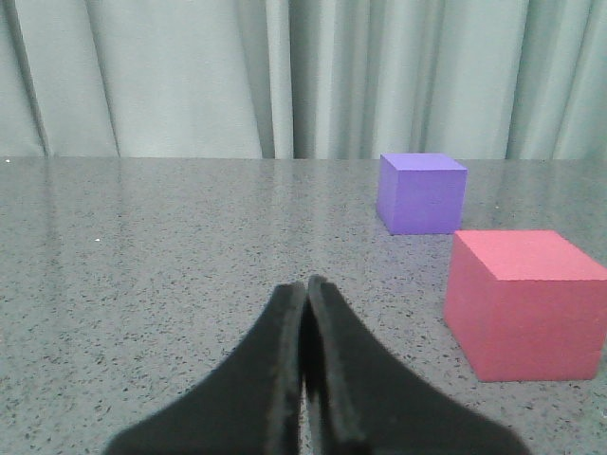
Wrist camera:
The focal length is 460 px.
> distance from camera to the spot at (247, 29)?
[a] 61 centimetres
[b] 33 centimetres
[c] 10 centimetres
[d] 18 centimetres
[a]
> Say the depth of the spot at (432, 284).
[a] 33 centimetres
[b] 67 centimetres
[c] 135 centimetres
[a]
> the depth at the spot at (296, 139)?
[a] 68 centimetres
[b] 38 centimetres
[a]
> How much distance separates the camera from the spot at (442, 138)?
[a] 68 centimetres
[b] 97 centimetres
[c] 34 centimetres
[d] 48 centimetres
[a]
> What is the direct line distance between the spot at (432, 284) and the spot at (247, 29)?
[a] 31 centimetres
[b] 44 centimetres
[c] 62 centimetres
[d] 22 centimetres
[b]
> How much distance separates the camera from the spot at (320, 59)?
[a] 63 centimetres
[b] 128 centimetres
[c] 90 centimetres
[a]
